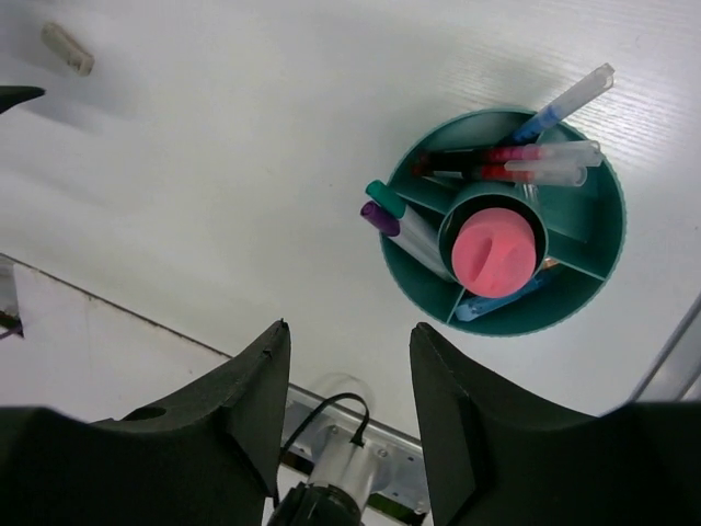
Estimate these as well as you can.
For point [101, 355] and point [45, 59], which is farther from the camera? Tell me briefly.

Of point [101, 355] and point [45, 59], the more remote from the camera is point [101, 355].

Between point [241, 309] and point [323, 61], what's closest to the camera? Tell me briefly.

Point [241, 309] and point [323, 61] differ in depth, and the closer of them is point [323, 61].

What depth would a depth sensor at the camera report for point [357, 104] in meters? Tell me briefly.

Point [357, 104] sits 0.363 m from the camera.

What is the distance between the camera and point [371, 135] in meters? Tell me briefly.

The range from the camera to point [371, 135] is 0.368 m.

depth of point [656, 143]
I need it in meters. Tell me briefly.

The z-distance from the camera to point [656, 143] is 0.307 m.

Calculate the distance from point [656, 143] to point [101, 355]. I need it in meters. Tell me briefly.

The estimated distance from point [101, 355] to point [656, 143] is 0.661 m.

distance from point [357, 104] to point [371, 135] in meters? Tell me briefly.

Measured point to point, point [357, 104] and point [371, 135] are 0.028 m apart.

